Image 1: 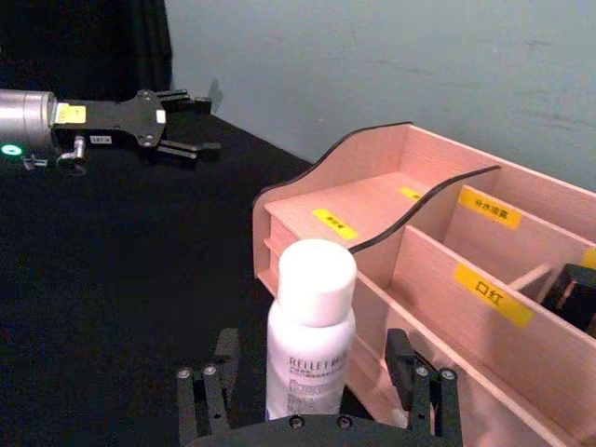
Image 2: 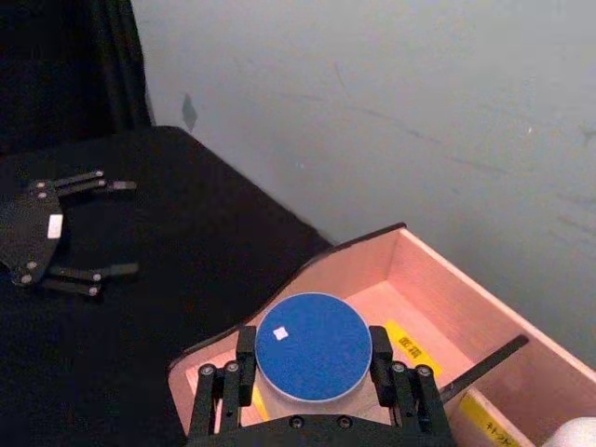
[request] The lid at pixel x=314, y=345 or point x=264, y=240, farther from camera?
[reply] point x=264, y=240
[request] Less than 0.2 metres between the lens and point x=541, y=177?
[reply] no
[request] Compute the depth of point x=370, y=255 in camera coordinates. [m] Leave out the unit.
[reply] 0.27
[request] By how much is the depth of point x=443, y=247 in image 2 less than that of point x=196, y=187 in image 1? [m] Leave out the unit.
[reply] 0.19
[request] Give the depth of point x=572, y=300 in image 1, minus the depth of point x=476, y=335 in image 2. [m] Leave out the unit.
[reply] -0.04
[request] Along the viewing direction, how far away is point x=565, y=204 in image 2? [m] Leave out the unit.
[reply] 0.25
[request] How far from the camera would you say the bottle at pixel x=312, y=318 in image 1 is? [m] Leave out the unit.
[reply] 0.16
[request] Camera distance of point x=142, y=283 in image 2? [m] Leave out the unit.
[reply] 0.41
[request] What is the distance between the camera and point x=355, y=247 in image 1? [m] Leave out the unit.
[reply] 0.26
